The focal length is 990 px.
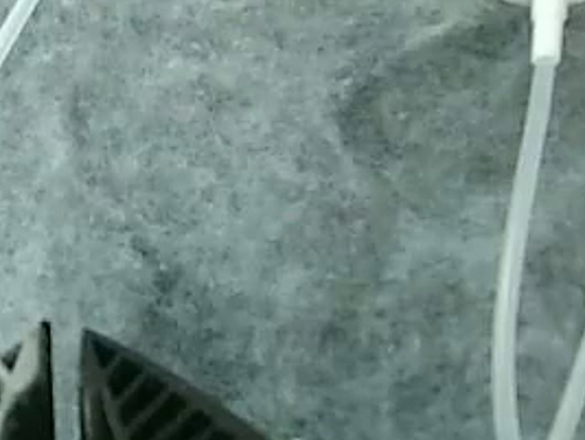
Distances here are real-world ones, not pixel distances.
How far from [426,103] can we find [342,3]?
0.023 m

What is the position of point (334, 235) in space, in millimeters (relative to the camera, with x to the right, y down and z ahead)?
(7, 3, 164)

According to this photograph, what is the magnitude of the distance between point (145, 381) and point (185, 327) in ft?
0.116

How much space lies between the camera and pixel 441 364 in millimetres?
160

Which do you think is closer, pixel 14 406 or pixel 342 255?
pixel 14 406

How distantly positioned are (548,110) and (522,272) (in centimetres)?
2.8

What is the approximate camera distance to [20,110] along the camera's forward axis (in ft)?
0.540

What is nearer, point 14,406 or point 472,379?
point 14,406

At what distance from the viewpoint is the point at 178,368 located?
0.511 ft

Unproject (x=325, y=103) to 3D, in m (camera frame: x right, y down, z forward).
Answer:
(0.005, -0.020, 0.169)

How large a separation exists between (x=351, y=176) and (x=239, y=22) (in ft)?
0.108

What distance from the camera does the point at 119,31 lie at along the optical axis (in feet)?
0.555

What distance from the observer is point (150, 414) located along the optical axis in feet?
0.377

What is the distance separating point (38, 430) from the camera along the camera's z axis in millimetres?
122

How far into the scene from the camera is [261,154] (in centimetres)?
16.6

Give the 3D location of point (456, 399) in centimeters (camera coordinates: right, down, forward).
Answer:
(2.5, 2.8, 15.9)

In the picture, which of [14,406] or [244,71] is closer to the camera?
[14,406]

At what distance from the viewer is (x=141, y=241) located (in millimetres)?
161

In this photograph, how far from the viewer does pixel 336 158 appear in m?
0.167

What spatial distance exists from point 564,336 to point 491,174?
0.028m

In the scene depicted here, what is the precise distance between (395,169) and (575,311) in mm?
36
